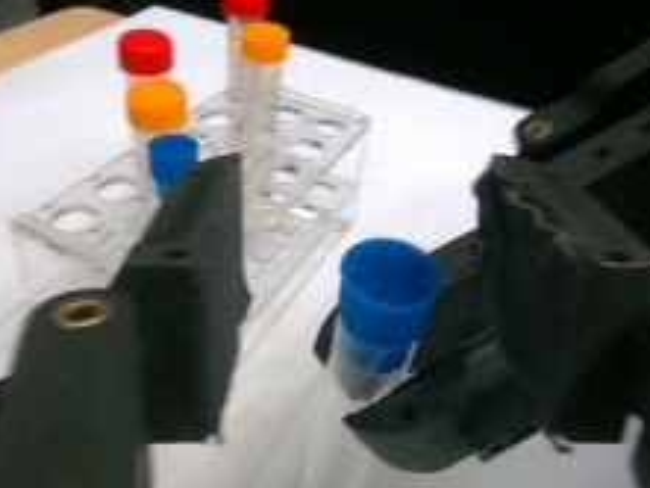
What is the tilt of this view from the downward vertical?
Approx. 51°.
